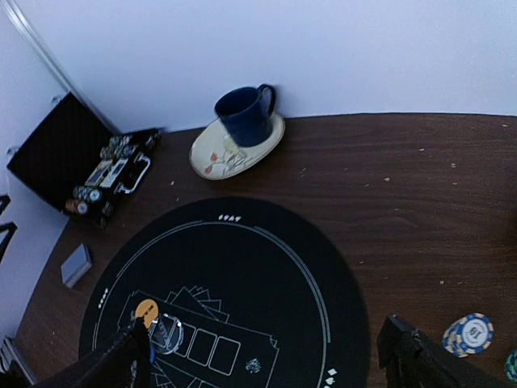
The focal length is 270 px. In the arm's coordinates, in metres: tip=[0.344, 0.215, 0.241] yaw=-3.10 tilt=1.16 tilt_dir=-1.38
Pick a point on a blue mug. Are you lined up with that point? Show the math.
Blue mug: at (241, 124)
Where the gripper would land if lowered straight down: (335, 369)
Offset right in the picture ≈ -0.092 m
Offset up in the picture ≈ 0.374 m
Picture right, in the arm's axes = (cos(yaw), sin(yaw)) = (cos(-3.10), sin(-3.10)) = (-0.999, -0.042)
Picture up, in the arm's axes = (-sin(yaw), cos(yaw)) = (0.042, -0.999)
Move = offset right × picture right + offset up × picture up = -0.092 × (-0.999, -0.042) + 0.374 × (0.042, -0.999) = (0.108, -0.370) m
Goal = tip + move = (0.344, 0.215) + (0.108, -0.370) = (0.452, -0.155) m
Distance to move = √(0.108² + (-0.370)²) = 0.385 m
Lined up (within 0.02 m)? 0.385 ≥ 0.02, so no
